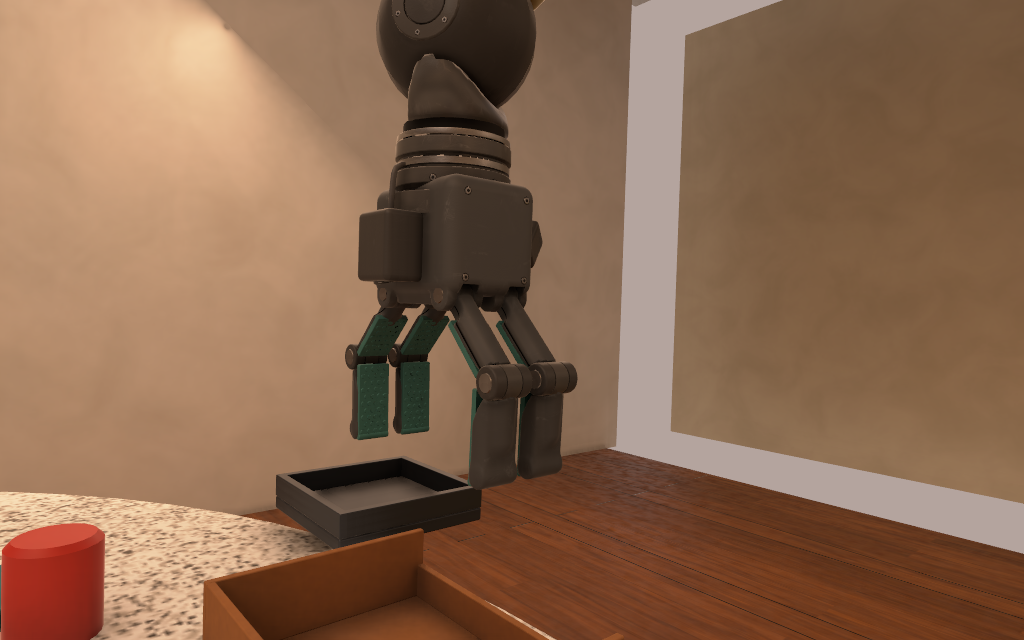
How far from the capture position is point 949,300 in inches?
143.35

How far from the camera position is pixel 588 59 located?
414.0cm

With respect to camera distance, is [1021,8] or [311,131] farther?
[1021,8]

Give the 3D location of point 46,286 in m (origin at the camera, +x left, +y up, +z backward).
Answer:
(1.729, 0.124, -2.324)

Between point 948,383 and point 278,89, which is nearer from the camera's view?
point 278,89

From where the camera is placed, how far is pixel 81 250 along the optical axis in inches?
94.07

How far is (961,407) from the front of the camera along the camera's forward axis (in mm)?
3591

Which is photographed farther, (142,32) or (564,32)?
(564,32)

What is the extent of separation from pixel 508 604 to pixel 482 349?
1.980 meters

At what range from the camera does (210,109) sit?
266.4 centimetres

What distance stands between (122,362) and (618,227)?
3.097 meters

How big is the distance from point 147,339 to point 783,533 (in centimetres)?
284.3

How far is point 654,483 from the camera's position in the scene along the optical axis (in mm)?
3538

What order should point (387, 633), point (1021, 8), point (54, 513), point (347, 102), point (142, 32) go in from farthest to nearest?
point (1021, 8) → point (347, 102) → point (142, 32) → point (54, 513) → point (387, 633)

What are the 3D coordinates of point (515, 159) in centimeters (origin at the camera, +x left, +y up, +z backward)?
(-2.1, 96.6, -376.5)

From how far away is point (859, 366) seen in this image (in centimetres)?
401.0

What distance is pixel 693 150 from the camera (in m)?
4.966

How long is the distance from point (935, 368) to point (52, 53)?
15.078ft

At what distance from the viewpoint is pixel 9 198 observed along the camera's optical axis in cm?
224.6

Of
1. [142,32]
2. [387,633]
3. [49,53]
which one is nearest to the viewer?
[387,633]

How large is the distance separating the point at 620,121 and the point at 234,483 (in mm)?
3309

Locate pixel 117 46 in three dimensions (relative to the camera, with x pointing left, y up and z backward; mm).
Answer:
(1539, 1067, -2440)

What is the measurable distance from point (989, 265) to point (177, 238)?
415.9cm
